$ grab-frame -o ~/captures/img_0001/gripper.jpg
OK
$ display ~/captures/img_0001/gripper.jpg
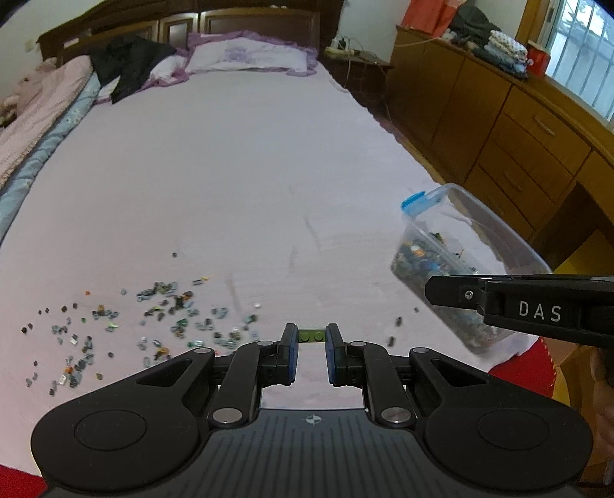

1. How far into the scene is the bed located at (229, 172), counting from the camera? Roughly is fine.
Around 67cm.
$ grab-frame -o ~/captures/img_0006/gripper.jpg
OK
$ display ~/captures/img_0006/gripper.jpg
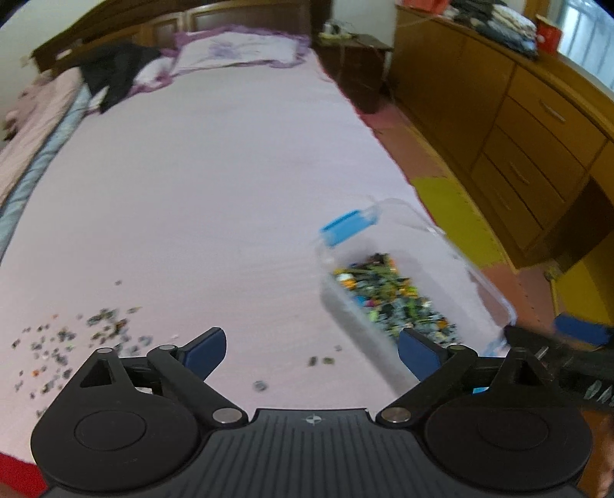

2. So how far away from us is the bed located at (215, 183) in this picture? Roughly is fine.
Around 66cm.
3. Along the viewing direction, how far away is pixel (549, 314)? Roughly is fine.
Around 102cm.
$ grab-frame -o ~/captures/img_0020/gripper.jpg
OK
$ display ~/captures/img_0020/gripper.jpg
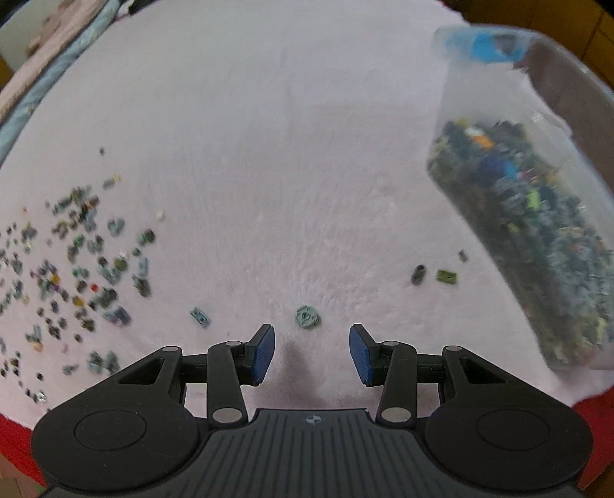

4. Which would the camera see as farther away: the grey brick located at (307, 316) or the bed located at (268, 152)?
The bed.
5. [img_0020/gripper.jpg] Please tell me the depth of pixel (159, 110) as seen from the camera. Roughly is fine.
Around 33cm.
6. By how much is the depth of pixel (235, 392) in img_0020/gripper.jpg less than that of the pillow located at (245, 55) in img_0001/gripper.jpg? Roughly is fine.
125cm.
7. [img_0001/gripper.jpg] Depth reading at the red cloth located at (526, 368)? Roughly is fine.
Around 44cm.
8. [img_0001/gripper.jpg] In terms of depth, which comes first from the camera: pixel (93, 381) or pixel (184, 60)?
Pixel (93, 381).
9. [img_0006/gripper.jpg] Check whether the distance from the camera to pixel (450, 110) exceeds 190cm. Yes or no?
No.
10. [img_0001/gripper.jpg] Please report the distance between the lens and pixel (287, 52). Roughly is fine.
Around 140cm.
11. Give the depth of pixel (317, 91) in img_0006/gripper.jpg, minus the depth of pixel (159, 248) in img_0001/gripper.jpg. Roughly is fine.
54cm.
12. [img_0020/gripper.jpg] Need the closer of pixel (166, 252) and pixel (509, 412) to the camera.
Pixel (509, 412).
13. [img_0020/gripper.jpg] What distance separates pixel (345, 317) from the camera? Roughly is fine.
Around 22cm.
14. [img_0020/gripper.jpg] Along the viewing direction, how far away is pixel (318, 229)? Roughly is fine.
Around 25cm.
